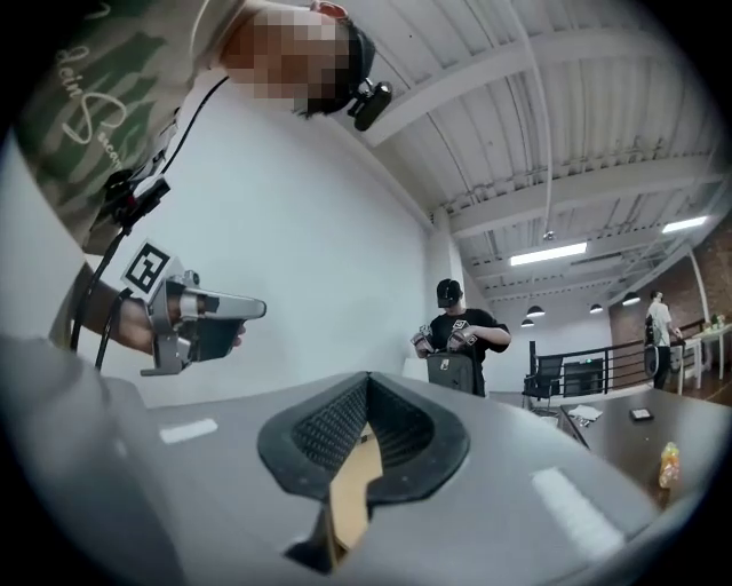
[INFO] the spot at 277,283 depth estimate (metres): 0.695
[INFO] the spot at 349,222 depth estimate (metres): 1.082
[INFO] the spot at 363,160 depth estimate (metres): 1.248
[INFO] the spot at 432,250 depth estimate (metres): 1.991
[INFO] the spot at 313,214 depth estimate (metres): 0.882
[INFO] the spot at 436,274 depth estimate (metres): 1.864
